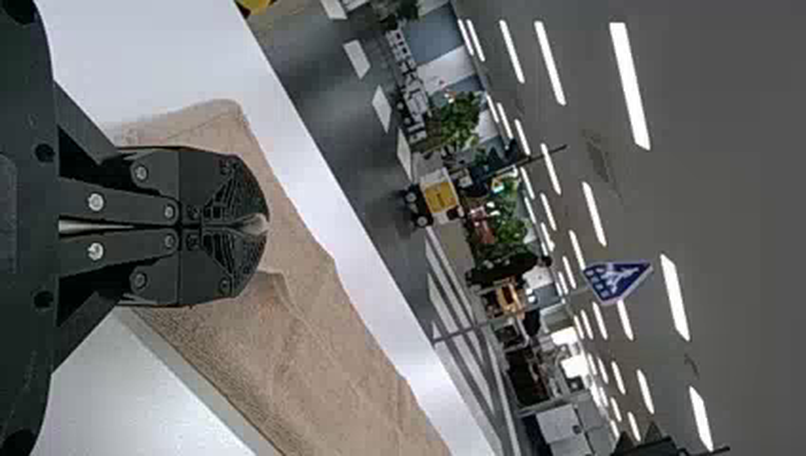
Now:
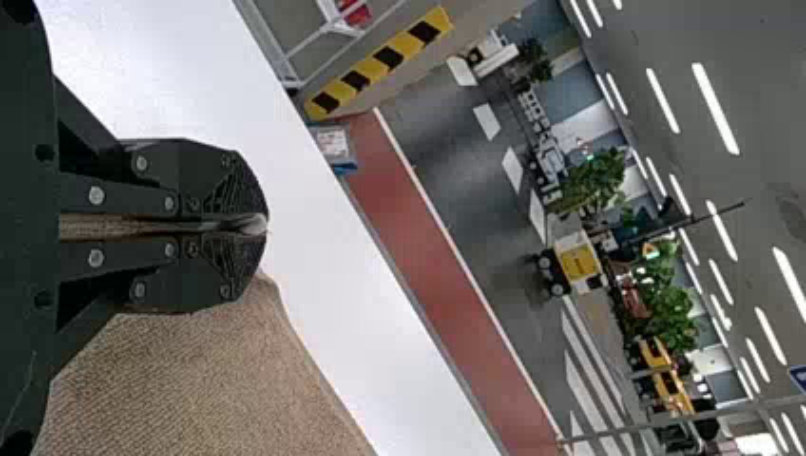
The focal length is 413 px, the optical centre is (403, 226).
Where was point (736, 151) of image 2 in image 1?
[563, 101]
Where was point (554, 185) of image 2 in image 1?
[419, 125]
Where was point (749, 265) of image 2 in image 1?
[568, 197]
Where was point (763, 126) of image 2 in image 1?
[581, 82]
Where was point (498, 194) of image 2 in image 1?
[370, 133]
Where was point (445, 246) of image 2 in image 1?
hidden
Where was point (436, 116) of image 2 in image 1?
[308, 50]
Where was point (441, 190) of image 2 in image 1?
[317, 127]
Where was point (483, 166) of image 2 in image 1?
[354, 104]
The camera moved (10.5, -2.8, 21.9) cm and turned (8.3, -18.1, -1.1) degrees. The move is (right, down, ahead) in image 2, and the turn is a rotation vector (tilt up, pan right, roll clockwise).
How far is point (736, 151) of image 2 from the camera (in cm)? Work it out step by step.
Match in image 1: (563, 101)
Lens distortion: small
Without the rotation = (563, 101) rotated by (-8.3, 18.1, 1.1) degrees = (733, 151)
Shift in x = 733 - 736 = -3 px, too small to triangulate
Estimated depth ≈ 504.0 cm
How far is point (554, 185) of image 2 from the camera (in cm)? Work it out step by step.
Match in image 1: (419, 125)
Lens distortion: small
Without the rotation = (419, 125) rotated by (-8.3, 18.1, 1.1) degrees = (555, 184)
Shift in x = 555 - 554 = 1 px, too small to triangulate
Estimated depth ≈ 896.7 cm
